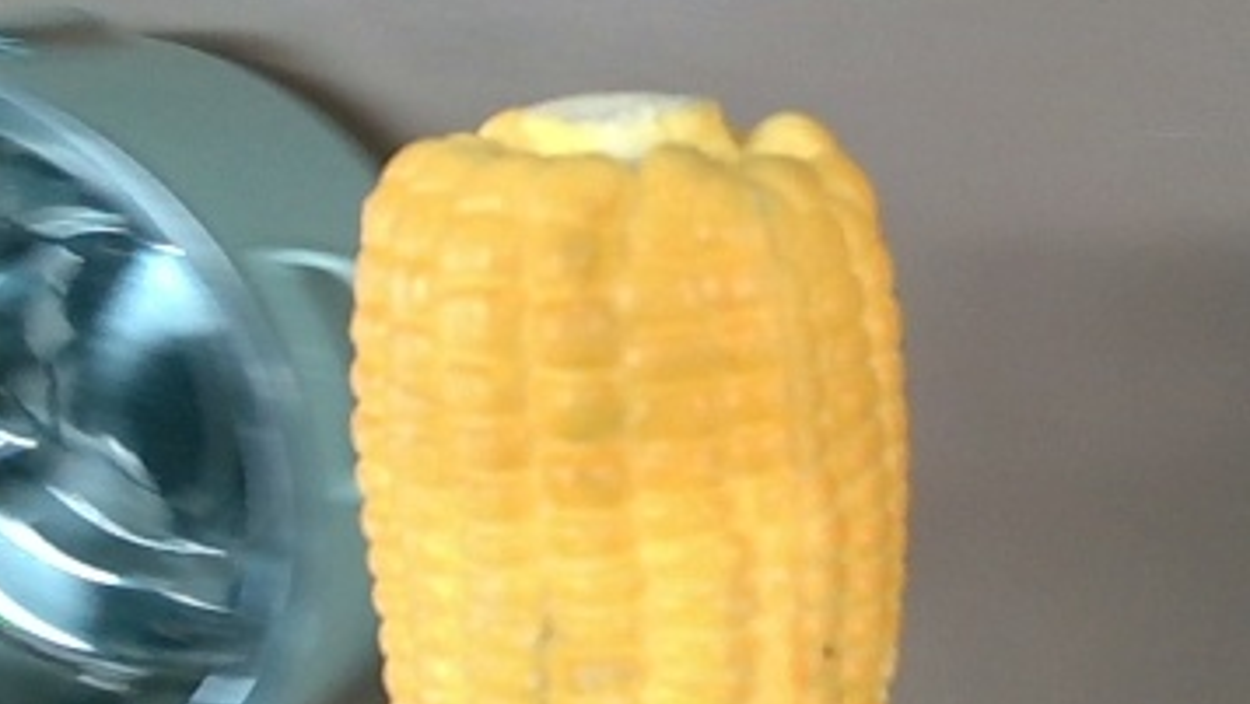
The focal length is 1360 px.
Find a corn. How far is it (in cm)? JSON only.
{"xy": [632, 418], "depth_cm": 10.8}
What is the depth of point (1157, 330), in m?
0.444
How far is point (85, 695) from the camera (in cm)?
41.9
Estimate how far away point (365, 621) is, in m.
0.411
